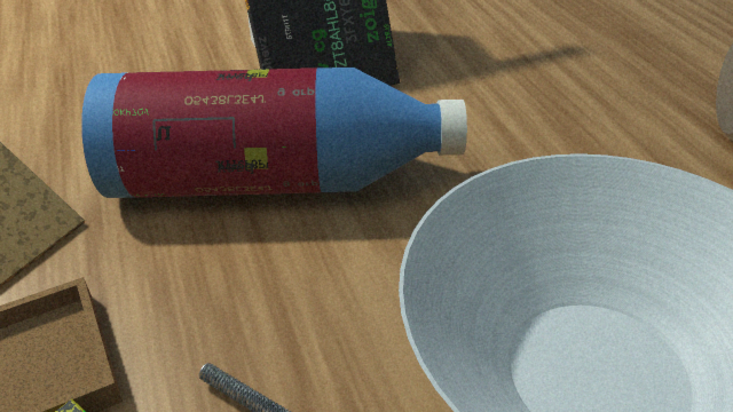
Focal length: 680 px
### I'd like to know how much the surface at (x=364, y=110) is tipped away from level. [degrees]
~45°.

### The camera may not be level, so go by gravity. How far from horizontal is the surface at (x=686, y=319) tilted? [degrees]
~46°.

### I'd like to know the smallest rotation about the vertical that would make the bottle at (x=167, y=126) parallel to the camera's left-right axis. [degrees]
~2°.

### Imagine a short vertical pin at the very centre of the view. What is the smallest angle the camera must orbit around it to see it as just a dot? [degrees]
~48°.

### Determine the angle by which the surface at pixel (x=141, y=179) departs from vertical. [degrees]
~7°.

